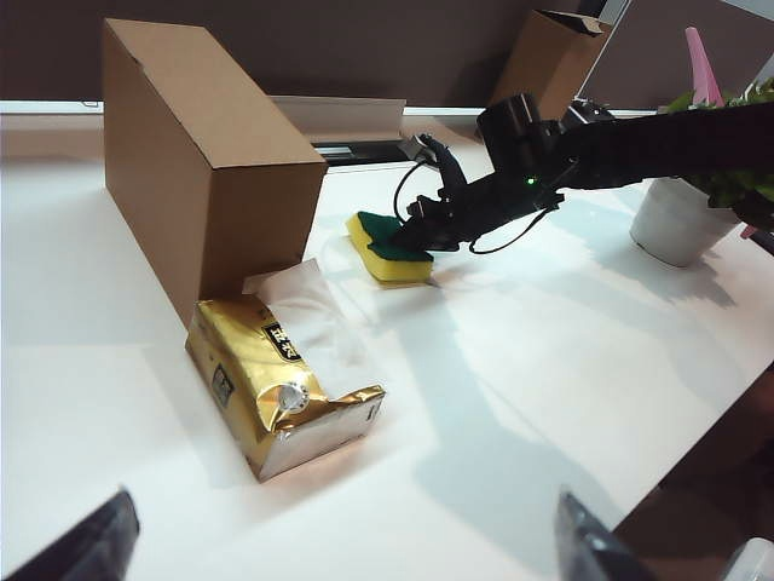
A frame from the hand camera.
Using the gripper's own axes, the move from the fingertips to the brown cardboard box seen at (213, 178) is 11.6 cm left, 3.2 cm down and 29.1 cm forward.
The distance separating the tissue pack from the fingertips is 29.1 cm.
